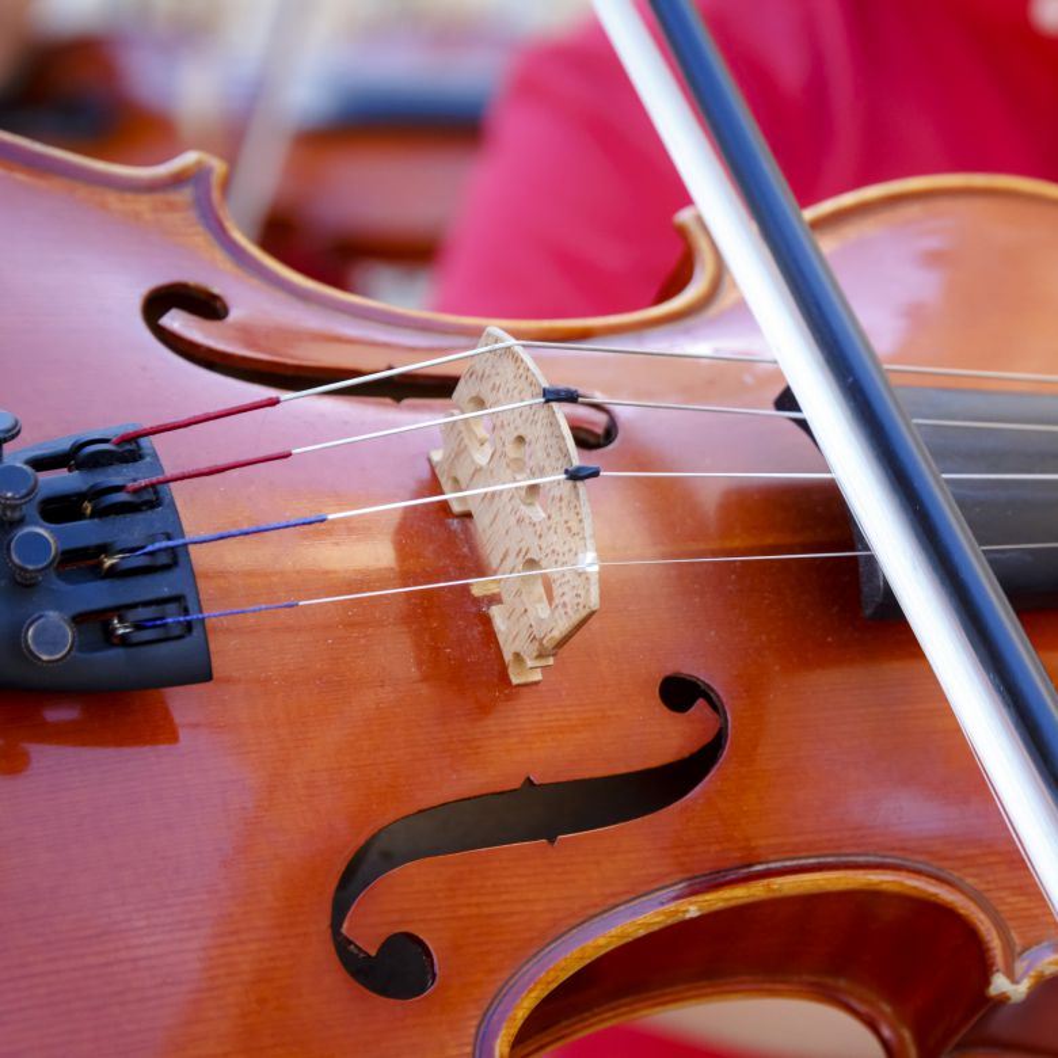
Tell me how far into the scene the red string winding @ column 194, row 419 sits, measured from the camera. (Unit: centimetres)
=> 23.8 centimetres
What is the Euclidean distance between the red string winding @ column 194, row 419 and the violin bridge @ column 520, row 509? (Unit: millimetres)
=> 40 millimetres
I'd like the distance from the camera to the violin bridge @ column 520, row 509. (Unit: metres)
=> 0.245 metres
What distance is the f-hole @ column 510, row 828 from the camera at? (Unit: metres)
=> 0.245 metres
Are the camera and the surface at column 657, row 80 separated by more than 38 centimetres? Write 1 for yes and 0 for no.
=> 0
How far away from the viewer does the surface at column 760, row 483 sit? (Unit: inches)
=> 10.9 inches
